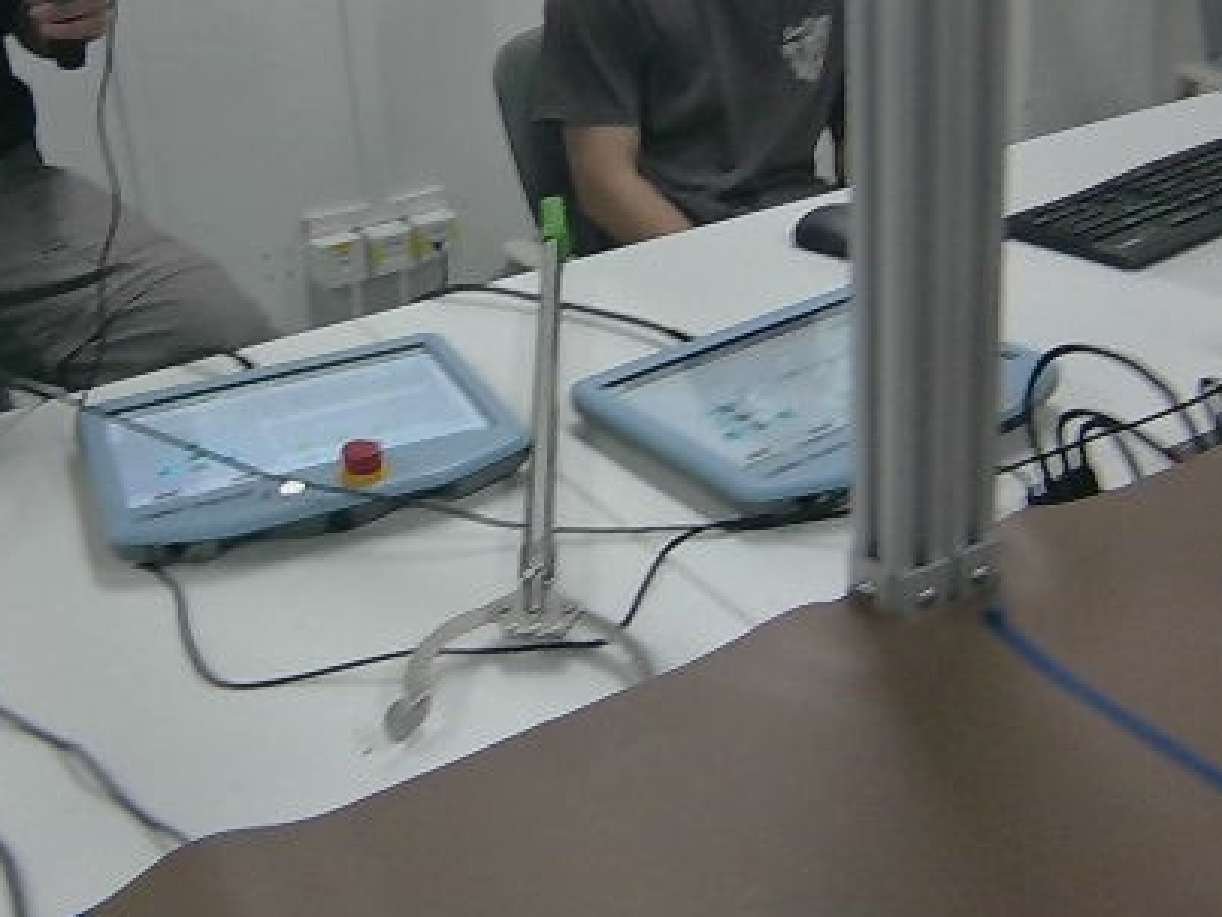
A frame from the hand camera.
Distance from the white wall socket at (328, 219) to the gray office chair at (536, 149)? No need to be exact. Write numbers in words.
Eighty-one centimetres.
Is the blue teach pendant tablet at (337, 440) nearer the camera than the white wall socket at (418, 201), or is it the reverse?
The blue teach pendant tablet.
